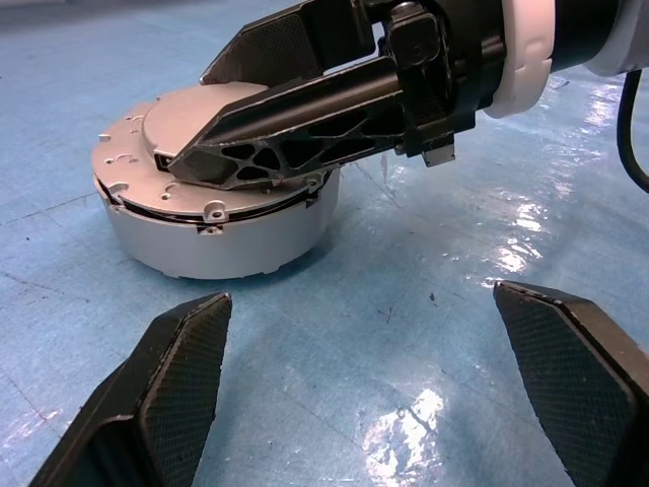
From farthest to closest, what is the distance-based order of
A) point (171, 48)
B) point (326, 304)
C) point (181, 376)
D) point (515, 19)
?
point (171, 48)
point (326, 304)
point (515, 19)
point (181, 376)

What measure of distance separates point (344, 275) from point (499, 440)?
0.07 m

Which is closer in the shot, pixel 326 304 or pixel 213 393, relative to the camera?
pixel 213 393

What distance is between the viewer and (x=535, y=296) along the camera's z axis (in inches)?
3.35

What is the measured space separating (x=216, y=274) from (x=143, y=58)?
0.25m

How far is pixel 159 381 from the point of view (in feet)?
0.21

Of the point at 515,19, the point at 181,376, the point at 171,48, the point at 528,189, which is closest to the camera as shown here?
the point at 181,376

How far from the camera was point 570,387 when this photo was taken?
7.2cm

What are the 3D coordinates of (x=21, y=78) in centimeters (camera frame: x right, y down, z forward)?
(-20.1, -11.2, 26.2)

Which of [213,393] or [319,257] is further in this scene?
[319,257]

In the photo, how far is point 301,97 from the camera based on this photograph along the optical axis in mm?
99

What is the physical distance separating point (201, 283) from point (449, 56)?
0.11 meters

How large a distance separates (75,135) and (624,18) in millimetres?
244

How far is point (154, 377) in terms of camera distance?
6.6 cm

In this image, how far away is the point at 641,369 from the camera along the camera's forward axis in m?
0.06

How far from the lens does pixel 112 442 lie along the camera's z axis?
6.0 centimetres

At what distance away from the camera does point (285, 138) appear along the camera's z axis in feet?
0.33

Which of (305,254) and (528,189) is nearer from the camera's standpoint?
(305,254)

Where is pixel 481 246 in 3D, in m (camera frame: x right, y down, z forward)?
(0.067, 0.000, 0.170)

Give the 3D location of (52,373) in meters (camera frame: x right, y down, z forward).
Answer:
(-0.084, 0.039, 0.121)

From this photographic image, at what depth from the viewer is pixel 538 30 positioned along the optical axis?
0.10 metres

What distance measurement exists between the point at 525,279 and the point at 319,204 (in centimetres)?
8.9

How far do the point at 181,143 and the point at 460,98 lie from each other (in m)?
0.08
